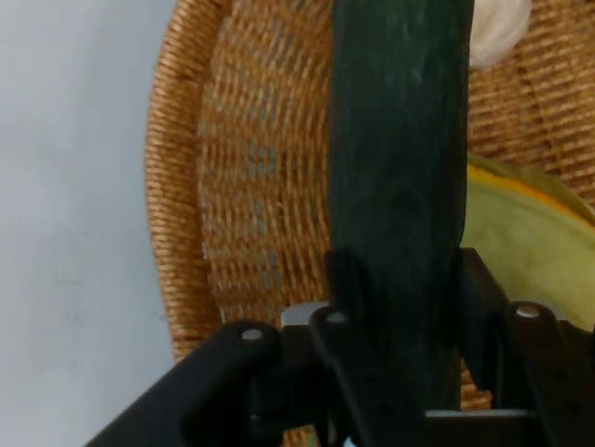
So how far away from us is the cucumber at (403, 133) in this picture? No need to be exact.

about 7 inches

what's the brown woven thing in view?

a wicker basket

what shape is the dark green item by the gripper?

It's long and roughly cylindrical.

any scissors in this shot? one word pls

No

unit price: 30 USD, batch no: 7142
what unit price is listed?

The unit price is 30 USD.

